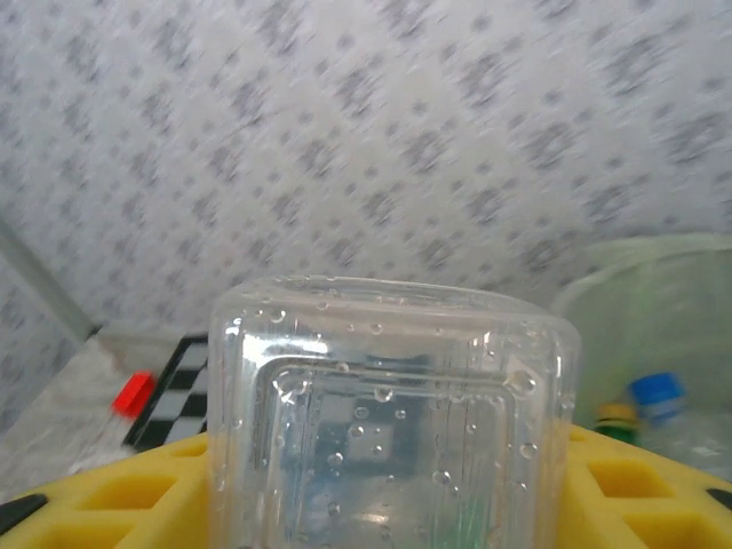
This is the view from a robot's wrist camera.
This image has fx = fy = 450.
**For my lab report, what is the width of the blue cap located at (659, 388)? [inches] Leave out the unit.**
0.8

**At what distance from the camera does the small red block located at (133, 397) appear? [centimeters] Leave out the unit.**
61.9

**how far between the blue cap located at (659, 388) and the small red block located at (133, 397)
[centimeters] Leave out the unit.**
62.2

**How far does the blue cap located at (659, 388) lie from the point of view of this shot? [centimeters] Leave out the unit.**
31.7

